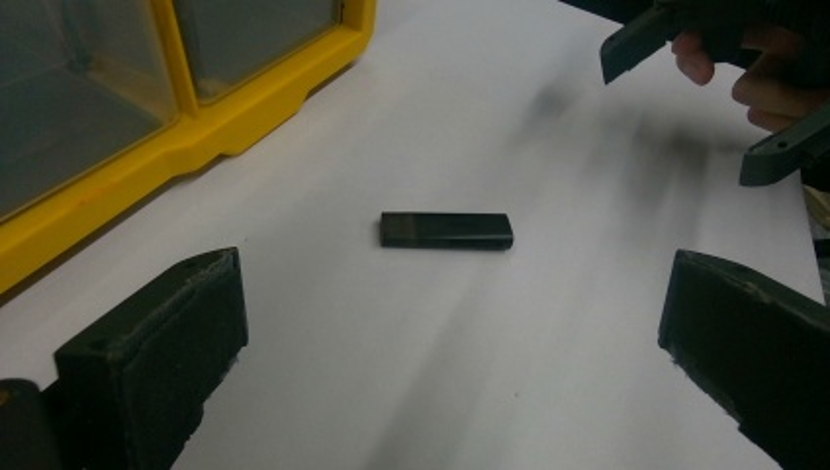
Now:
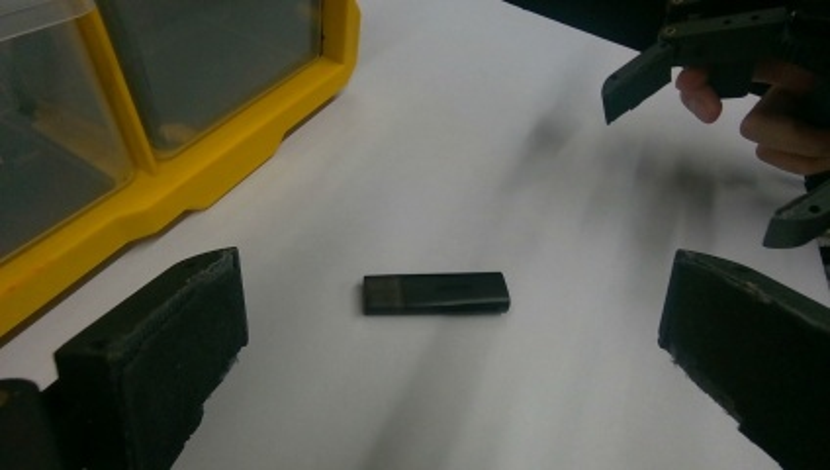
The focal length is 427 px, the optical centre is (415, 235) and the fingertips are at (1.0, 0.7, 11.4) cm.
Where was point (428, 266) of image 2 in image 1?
[439, 208]
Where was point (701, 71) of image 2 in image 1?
[695, 35]
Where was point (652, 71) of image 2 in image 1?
[648, 33]
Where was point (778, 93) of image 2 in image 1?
[768, 59]
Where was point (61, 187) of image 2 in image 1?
[119, 122]
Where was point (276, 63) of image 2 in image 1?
[301, 27]
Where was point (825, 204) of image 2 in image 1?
[791, 140]
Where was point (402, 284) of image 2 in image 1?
[416, 221]
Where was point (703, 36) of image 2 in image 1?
out of view
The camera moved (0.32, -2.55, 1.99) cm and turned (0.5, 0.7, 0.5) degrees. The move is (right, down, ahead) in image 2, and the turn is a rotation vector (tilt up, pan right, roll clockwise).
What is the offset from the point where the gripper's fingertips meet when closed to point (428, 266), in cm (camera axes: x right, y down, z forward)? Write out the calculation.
Match in image 1: (439, 208)
Lens distortion: small
With the camera's turn undone = (439, 208) rotated by (-0.5, -0.7, -0.5) degrees = (434, 212)
Disparity in y = 212 - 266 = -54 px
Pixels from centre = 212 - 235 = -23 px
Depth = (focal length × move down - pixels from centre × move ahead) / disparity = (427 × (-2.55) - (-23) × 1.99) / (-54) = (-1088.85 - (-45.77)) / (-54) = -1043.08 / (-54) = 19.3 cm
Right of the camera = (x - centre x) × depth / focal length = (428 - 415) × 19.3 / 427 = 0.6 cm
Down from the camera = (y - centre y) × depth / focal length = (266 - 235) × 19.3 / 427 = 1.4 cm
Offset = (right, down, depth) - fingertips = (0.6, 1.4, 19.3) - (1.0, 0.7, 11.4) = (-0.4, 0.7, 7.9) cm
If I closed now, would that point be between the fingertips? no
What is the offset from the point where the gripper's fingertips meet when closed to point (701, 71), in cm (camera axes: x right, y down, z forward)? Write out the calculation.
Match in image 1: (695, 35)
Lens distortion: small
With the camera's turn undone = (695, 35) rotated by (-0.5, -0.7, -0.5) degrees = (685, 39)
Disparity in y = 39 - 71 = -32 px
Pixels from centre = 39 - 235 = -196 px
Depth = (focal length × move down - pixels from centre × move ahead) / disparity = (427 × (-2.55) - (-196) × 1.99) / (-32) = (-1088.85 - (-390.04)) / (-32) = -698.81 / (-32) = 21.8 cm
Right of the camera ≈ 14.8 cm
Down from the camera ≈ -8.5 cm
Offset = (right, down, depth) - fingertips = (14.8, -8.5, 21.8) - (1.0, 0.7, 11.4) = (13.8, -9.2, 10.4) cm
If I closed now, would that point be between the fingertips? no
